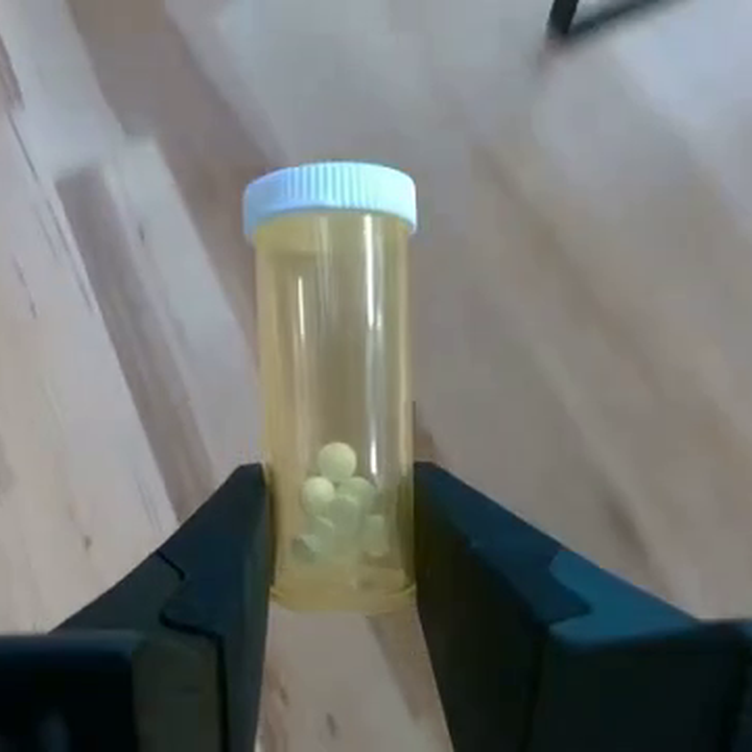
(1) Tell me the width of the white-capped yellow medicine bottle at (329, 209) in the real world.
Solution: about 2.3 cm
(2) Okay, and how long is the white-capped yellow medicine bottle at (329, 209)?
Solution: about 6.6 cm
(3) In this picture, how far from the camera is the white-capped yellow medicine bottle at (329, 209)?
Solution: about 10.1 cm
